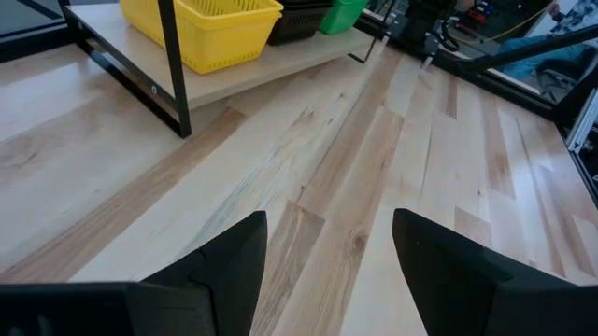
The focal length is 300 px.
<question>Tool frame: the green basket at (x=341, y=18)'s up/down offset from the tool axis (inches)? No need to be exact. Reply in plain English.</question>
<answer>That's 5 in up, gripper frame.</answer>
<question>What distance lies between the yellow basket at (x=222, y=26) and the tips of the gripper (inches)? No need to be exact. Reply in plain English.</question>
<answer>Roughly 9 in.</answer>
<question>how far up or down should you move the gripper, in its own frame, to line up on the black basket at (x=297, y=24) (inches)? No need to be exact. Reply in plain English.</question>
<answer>The TCP, moving up or down in the gripper frame to center on the black basket at (x=297, y=24), needs to go 4 in up.</answer>
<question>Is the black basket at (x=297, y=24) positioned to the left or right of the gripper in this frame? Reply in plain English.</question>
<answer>The black basket at (x=297, y=24)? left.</answer>
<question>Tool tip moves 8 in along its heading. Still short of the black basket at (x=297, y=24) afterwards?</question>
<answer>yes</answer>
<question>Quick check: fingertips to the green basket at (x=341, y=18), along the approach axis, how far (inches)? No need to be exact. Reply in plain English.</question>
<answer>Approx. 17 in.</answer>
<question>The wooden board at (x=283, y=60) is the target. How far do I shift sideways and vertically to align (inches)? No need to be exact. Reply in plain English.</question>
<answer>Move the gripper 1 in left and 2 in up.</answer>
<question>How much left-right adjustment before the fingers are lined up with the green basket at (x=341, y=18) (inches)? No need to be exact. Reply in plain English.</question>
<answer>It's 2 in right.</answer>
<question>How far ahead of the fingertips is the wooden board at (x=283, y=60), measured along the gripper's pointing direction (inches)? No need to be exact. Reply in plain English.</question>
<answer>Roughly 12 in ahead of the tips.</answer>
